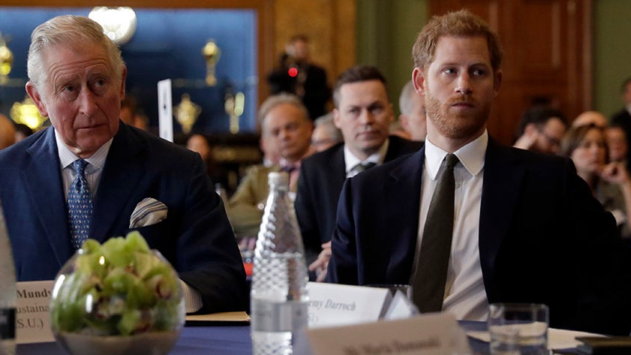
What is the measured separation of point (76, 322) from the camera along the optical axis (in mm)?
1620

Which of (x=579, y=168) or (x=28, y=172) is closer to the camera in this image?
(x=28, y=172)

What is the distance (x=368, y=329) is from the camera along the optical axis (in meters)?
1.48

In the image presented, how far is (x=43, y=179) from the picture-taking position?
2.71 m

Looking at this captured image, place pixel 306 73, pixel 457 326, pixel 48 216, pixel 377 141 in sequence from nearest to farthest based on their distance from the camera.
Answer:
pixel 457 326 → pixel 48 216 → pixel 377 141 → pixel 306 73

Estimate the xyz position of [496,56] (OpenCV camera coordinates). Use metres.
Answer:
(0.50, -0.34, 3.08)

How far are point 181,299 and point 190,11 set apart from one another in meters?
10.2

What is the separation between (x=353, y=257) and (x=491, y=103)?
567 millimetres

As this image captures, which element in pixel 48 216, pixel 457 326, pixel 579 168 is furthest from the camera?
pixel 579 168

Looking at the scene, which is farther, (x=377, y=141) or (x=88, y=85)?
(x=377, y=141)

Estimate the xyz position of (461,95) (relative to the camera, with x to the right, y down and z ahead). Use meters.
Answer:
(0.39, -0.22, 2.94)

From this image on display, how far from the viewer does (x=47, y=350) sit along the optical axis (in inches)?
74.4

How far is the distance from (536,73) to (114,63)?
9653mm

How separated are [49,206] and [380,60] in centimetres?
884

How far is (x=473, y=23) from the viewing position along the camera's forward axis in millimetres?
3002

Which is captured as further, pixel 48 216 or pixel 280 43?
pixel 280 43

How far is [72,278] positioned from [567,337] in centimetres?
99

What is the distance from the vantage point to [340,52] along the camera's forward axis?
11187mm

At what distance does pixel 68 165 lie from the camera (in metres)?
2.76

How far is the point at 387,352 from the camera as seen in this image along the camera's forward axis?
1.49 meters

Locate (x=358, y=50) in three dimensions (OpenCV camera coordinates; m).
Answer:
(0.44, -1.30, 11.32)

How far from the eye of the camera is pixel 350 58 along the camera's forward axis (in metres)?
11.2

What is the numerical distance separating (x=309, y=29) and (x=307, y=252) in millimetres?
6800
